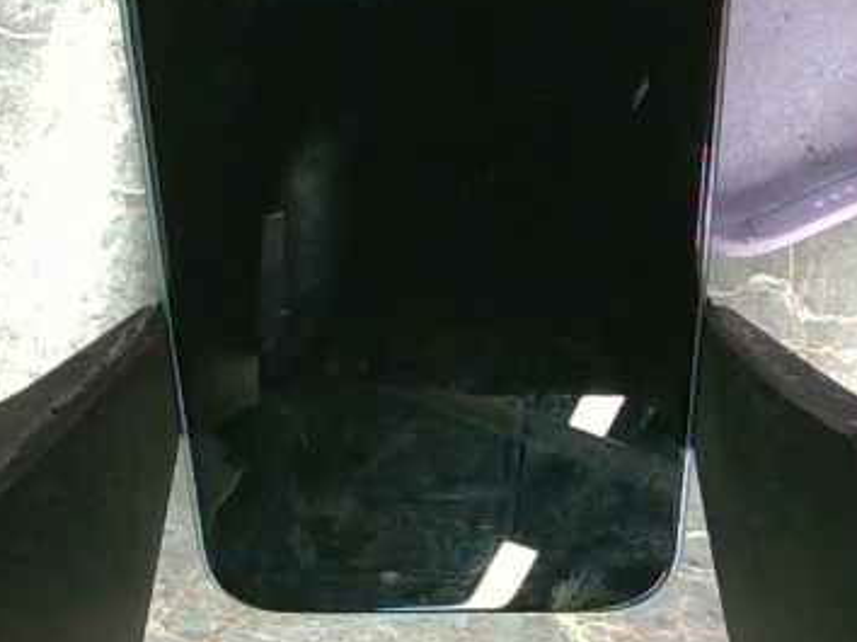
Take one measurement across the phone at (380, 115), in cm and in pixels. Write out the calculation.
True size: about 6.7 cm
Endpoints: (144, 115), (712, 115)
Apparent size = 712 - 144 = 568 px
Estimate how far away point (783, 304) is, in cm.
15.8
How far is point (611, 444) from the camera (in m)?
0.141
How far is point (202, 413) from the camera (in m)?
0.138
